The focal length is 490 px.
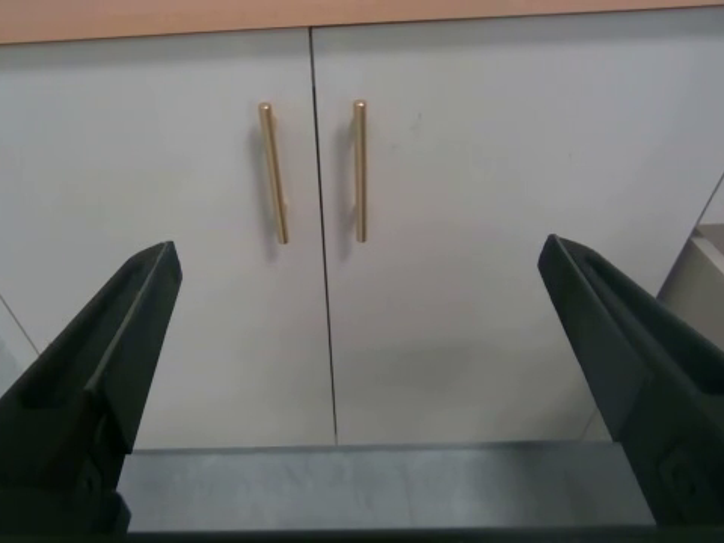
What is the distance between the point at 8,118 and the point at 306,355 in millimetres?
384

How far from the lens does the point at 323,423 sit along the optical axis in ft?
2.323

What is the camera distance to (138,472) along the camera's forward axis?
0.814 m

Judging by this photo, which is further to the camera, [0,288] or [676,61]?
[0,288]

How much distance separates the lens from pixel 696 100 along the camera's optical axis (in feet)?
1.353

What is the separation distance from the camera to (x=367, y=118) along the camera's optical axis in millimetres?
397

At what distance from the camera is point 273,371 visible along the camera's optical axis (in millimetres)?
618

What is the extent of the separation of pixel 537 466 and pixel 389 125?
69.0cm

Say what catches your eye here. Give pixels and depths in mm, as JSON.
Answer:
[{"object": "cabinet doors", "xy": [478, 227], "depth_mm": 484}]

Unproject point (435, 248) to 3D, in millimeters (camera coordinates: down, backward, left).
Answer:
(-24, -497, -70)

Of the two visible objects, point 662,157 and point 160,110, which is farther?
point 662,157

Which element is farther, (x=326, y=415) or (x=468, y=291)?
(x=326, y=415)

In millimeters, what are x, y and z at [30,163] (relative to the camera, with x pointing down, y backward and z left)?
(-93, -402, 286)

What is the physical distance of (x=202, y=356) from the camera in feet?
1.928

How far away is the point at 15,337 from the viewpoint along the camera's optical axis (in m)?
0.548

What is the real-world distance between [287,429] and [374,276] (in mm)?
325

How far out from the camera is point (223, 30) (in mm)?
337

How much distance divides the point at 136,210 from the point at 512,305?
1.328 feet
